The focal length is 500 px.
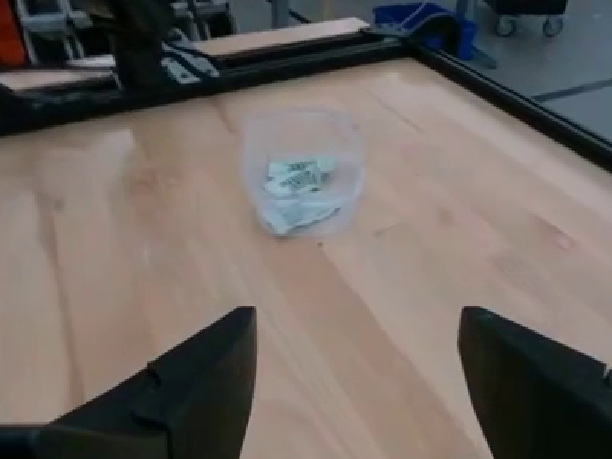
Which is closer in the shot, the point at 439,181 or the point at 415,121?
the point at 439,181

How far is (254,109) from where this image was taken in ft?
1.90

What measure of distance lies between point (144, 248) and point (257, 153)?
0.531 ft

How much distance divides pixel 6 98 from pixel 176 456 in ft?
1.86

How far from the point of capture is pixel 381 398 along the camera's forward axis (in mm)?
290

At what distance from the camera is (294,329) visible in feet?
1.08

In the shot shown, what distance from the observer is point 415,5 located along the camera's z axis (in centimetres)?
295.4

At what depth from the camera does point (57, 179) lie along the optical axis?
463mm

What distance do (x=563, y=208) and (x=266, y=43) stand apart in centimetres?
47.2

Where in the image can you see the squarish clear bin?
(303, 193)

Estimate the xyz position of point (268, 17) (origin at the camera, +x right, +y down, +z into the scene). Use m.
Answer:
(-0.225, -1.270, 2.983)

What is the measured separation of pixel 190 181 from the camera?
463 mm

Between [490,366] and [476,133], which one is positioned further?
[476,133]

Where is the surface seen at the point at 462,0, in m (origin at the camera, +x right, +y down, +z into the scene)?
(0.926, -1.350, 2.926)

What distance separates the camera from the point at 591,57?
2.87m

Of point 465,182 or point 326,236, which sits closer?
point 326,236

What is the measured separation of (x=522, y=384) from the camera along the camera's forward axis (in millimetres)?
79

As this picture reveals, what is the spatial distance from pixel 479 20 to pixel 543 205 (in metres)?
3.37
